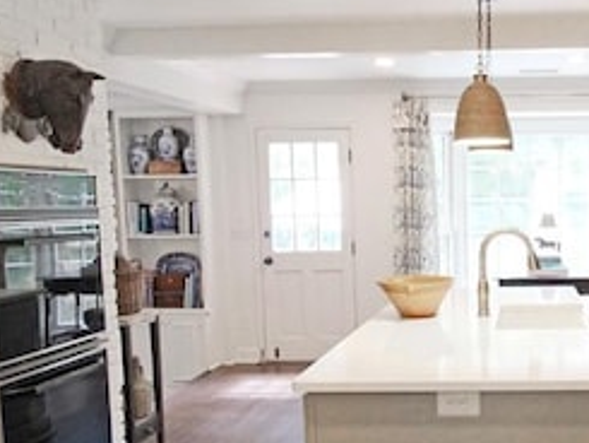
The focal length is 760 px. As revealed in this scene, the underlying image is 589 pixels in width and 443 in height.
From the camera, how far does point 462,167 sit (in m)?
6.44

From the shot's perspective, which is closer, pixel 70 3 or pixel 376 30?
pixel 70 3

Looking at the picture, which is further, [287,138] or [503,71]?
[287,138]

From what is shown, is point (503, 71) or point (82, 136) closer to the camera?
point (82, 136)

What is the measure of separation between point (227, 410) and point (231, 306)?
5.05 ft

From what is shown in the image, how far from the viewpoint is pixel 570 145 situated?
20.4ft

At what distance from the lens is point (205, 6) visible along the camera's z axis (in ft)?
13.6

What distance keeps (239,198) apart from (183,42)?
7.43ft

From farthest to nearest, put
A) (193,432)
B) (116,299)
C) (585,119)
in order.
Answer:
(585,119), (193,432), (116,299)

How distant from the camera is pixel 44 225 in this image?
10.6 ft

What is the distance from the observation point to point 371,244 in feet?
21.2

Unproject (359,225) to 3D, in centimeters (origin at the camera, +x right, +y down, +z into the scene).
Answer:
(57, 3, 648)

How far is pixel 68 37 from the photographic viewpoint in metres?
3.59

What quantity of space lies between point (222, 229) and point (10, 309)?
3.78m

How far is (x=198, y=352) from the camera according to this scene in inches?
261

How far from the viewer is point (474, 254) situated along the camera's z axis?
6408 millimetres

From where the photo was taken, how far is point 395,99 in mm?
6285

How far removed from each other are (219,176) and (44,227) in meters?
3.60

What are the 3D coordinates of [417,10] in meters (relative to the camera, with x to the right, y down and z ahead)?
(0.65, -1.09, 3.99)

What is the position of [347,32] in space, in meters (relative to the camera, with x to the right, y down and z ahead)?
(0.32, -1.04, 4.37)

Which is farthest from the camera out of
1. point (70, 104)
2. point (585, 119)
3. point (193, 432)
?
point (585, 119)

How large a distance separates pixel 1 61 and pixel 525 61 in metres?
3.28

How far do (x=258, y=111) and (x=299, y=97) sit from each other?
0.37 m
